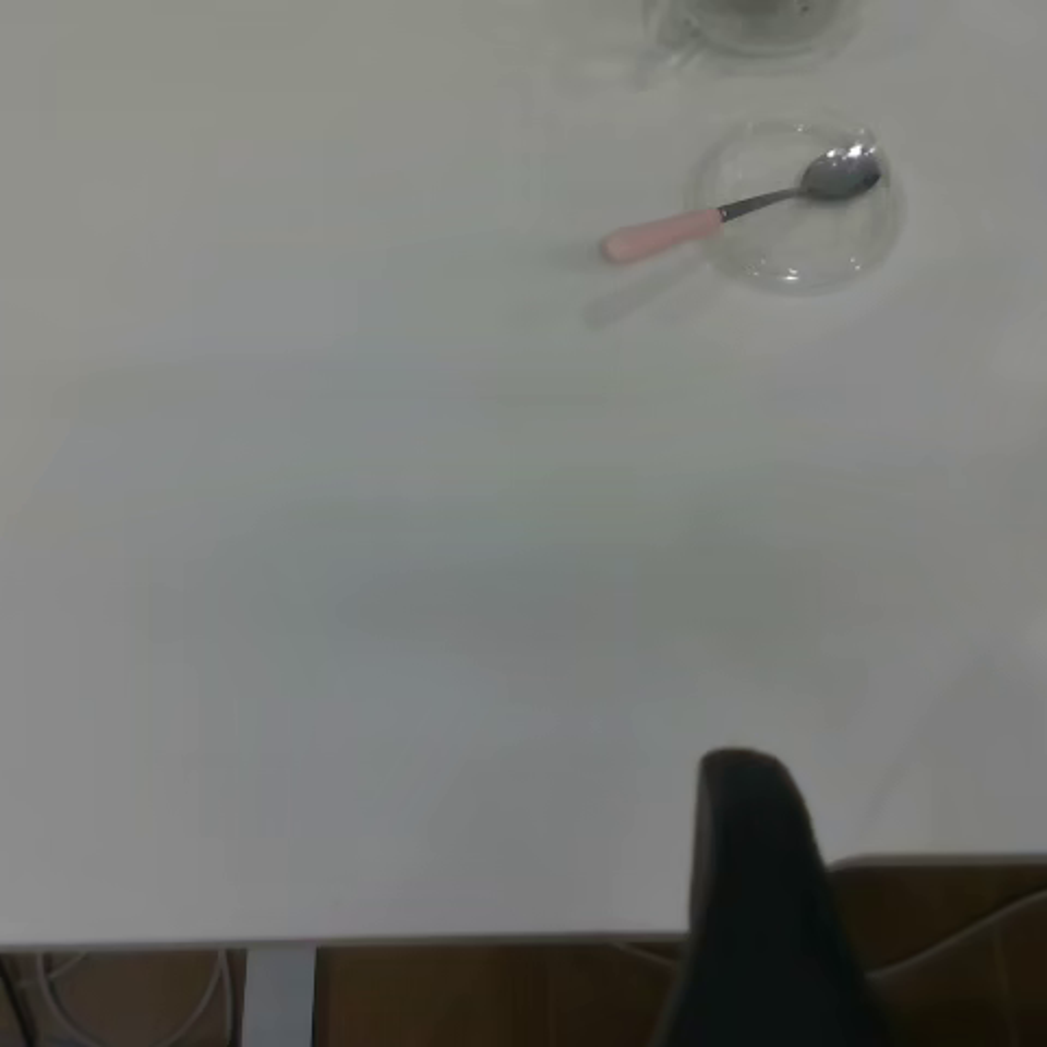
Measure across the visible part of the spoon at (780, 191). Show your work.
Actual span: about 12.5 cm
Endpoints: (603, 242), (878, 164)
Span in the image = sqrt((878 - 603)^2 + (242 - 164)^2) = 286 px
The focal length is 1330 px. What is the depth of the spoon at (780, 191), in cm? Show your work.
Distance = focal length * actual span / span in the image = 1330 * 12.5 / 286 = 58.1 cm
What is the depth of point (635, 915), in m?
0.448
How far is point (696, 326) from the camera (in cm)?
54.6
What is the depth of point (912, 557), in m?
0.501
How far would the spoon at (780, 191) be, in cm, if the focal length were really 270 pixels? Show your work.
Distance = focal length * actual span / span in the image = 270 * 12.5 / 286 = 11.8 cm
